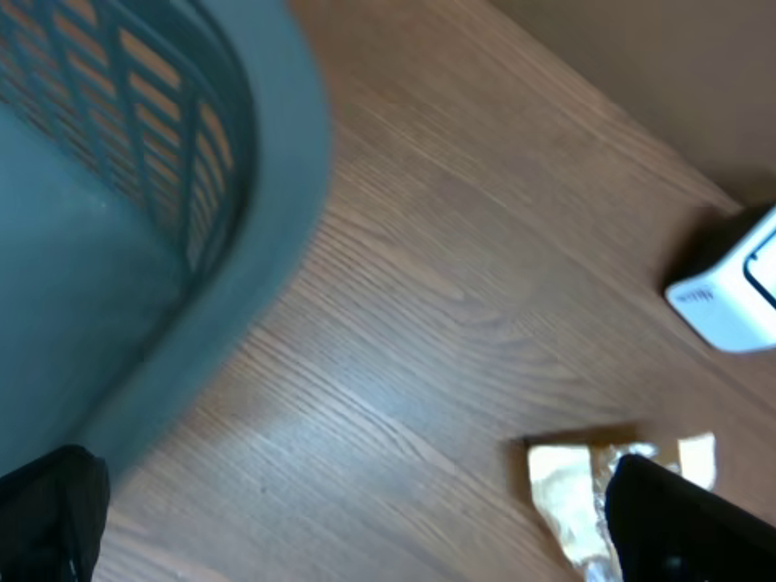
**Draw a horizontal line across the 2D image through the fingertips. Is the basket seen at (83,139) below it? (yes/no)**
No.

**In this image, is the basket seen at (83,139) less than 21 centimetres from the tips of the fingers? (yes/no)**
No.

